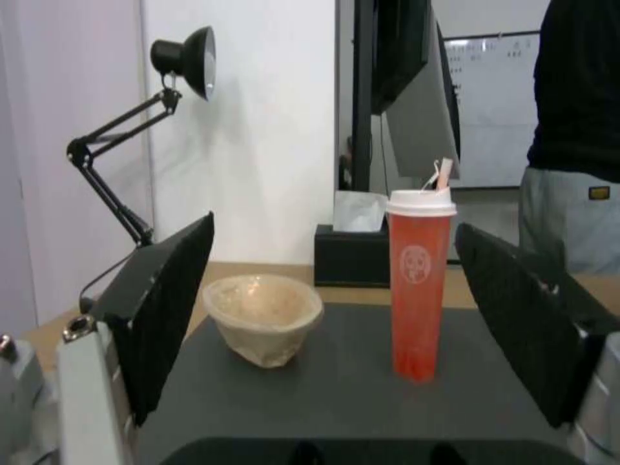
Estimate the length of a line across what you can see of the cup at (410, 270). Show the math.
True span ≈ 7.0 cm
Edge pixels: (389, 272), (445, 269)
Span in pixels = √((445 - 389)² + (272 - 269)²) = 56 px
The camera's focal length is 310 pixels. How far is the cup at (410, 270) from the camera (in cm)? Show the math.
Distance from the camera = focal length × true span / span in pixels = 310 × 7.0 / 56 = 38.8 cm
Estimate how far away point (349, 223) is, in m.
0.764
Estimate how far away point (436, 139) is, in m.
1.740
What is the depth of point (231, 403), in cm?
38.3
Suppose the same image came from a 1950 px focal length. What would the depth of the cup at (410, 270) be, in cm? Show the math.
Distance from the camera = focal length × true span / span in pixels = 1950 × 7.0 / 56 = 243.8 cm
